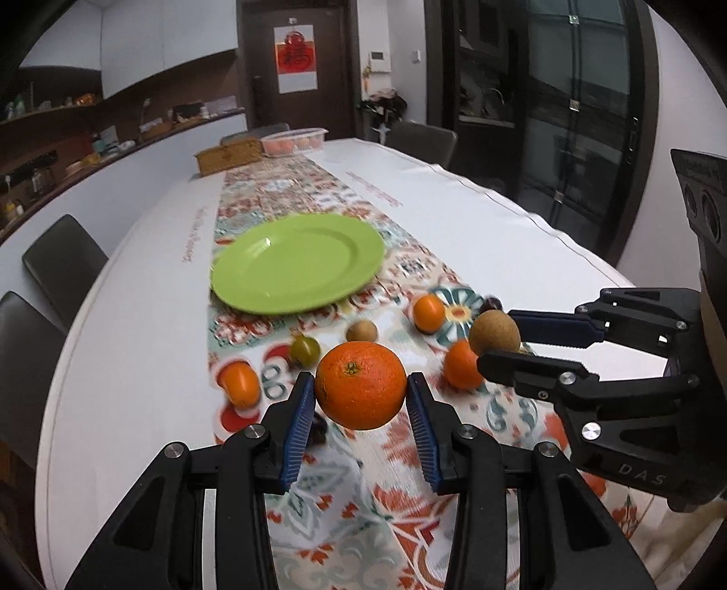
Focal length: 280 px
| distance camera to the surface at (275, 280) | 32.2 cm. |
| distance camera to the surface at (514, 169) | 127.4 cm. |
| distance camera to the surface at (497, 178) | 220.8 cm. |
| distance camera to the surface at (327, 245) | 37.3 cm. |
